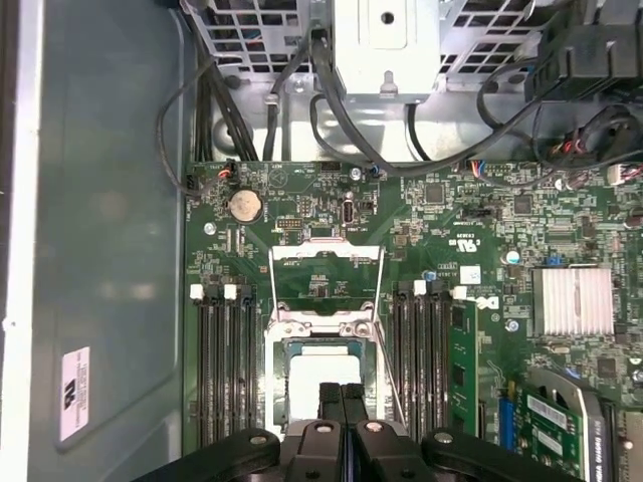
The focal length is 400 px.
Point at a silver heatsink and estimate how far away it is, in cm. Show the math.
Pixel: (573, 296)
Endpoints: (533, 301), (612, 301)
Size in pixels = 612 - 533 = 79 px
Physical size ≈ 4.8 cm
Distance = focal length × physical size / size in pixels = 400 × 4.8 / 79 = 24.3 cm
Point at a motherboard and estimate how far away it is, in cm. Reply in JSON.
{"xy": [456, 320], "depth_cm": 24.1}
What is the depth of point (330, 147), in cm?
26.7
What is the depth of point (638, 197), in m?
0.261
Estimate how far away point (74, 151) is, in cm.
14.0
